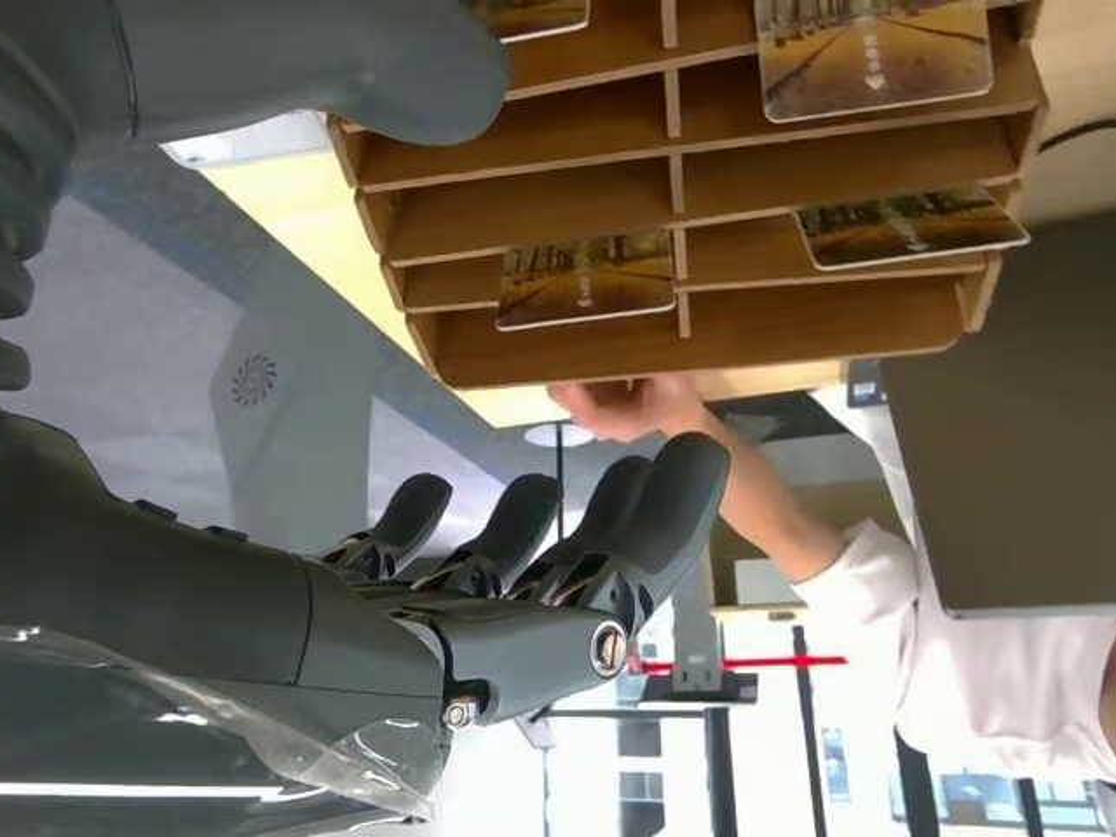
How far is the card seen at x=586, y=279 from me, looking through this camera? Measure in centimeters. About 22.1 cm
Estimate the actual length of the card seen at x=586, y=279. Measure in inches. About 2.0 in
